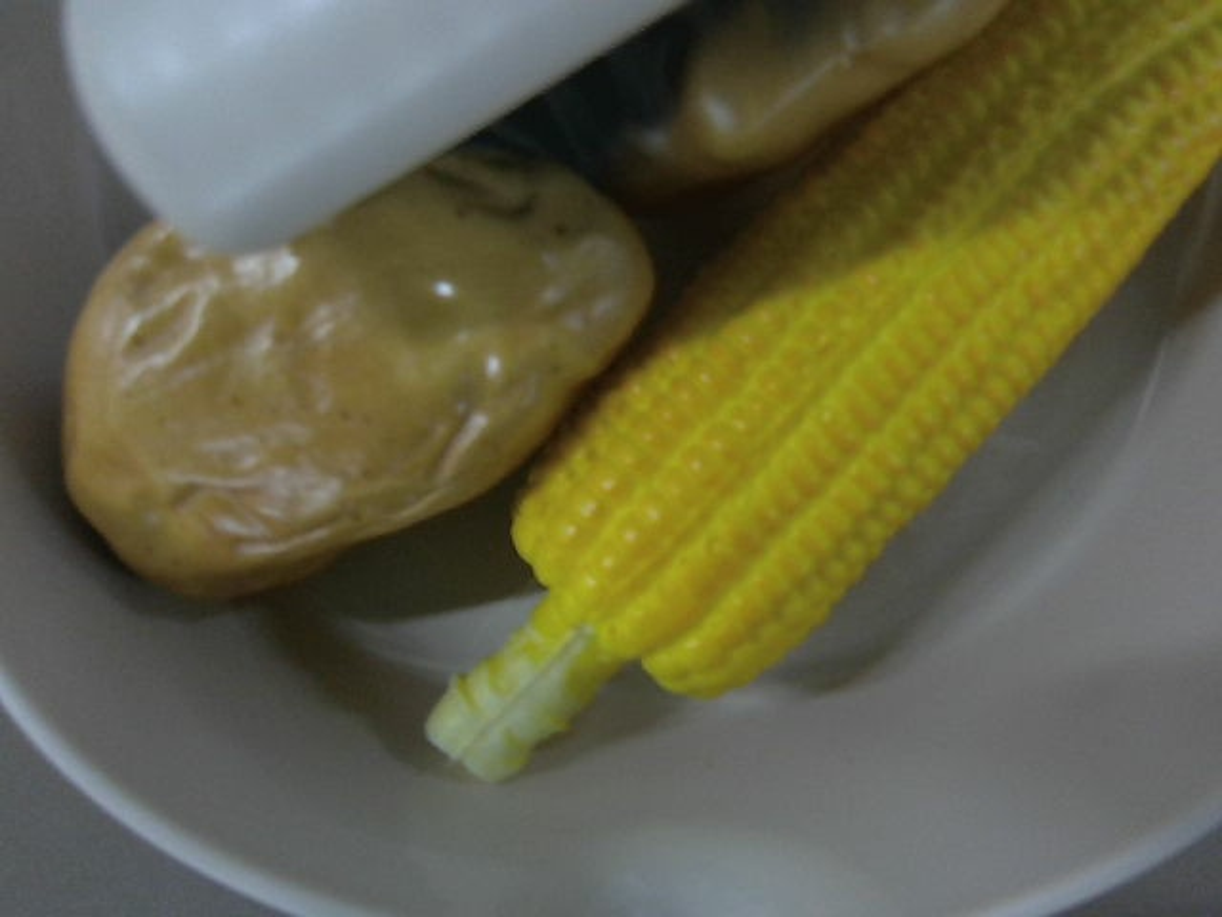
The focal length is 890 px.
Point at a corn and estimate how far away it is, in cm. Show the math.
Location: (860, 423)
Endpoints: (717, 270), (950, 479)
Apparent size = sqrt((950 - 717)^2 + (479 - 270)^2) = 313 px
Real size ≈ 4.7 cm
Distance from the camera = focal length * real size / apparent size = 890 * 4.7 / 313 = 13.4 cm
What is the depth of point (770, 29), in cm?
11.8
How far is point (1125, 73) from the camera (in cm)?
12.5
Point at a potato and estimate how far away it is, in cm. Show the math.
Location: (346, 383)
Endpoints: (64, 441), (649, 303)
Apparent size = sqrt((649 - 64)^2 + (441 - 303)^2) = 601 px
Real size ≈ 8.7 cm
Distance from the camera = focal length * real size / apparent size = 890 * 8.7 / 601 = 12.9 cm
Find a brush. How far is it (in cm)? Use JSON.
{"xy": [306, 98], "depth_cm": 9.4}
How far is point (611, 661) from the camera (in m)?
0.135
